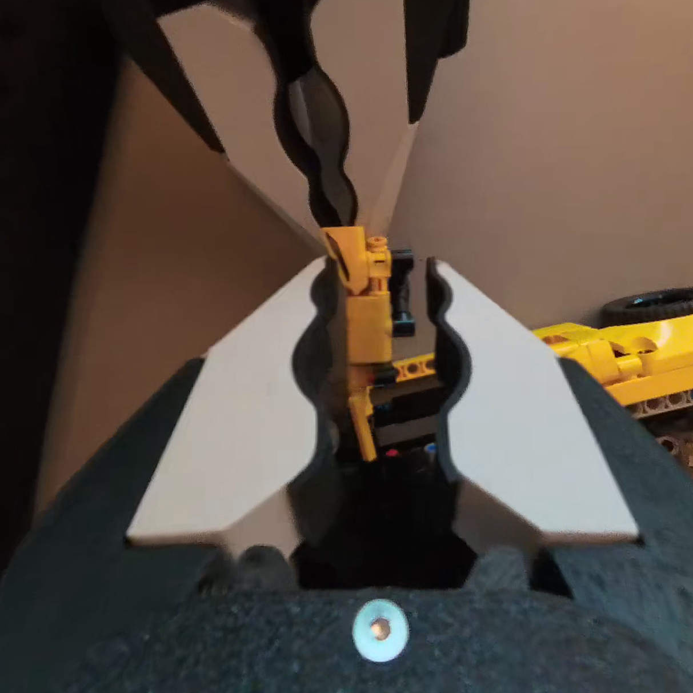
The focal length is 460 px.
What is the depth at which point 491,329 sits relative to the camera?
100 mm

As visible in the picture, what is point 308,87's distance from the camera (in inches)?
7.36

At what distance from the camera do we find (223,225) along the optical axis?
20.0 centimetres

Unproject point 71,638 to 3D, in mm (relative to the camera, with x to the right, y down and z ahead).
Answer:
(-31, 33, 59)

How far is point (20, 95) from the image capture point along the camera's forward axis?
175 mm

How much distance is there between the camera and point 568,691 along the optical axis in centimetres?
4.6

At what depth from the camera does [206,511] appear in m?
0.070

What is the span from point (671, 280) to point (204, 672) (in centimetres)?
22.8

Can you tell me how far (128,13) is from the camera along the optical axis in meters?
0.117

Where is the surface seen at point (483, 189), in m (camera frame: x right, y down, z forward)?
(0.062, -0.071, 0.193)

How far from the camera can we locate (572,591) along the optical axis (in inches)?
2.23

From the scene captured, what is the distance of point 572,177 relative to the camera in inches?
7.50

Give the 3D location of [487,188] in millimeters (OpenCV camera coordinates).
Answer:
(63, -71, 193)
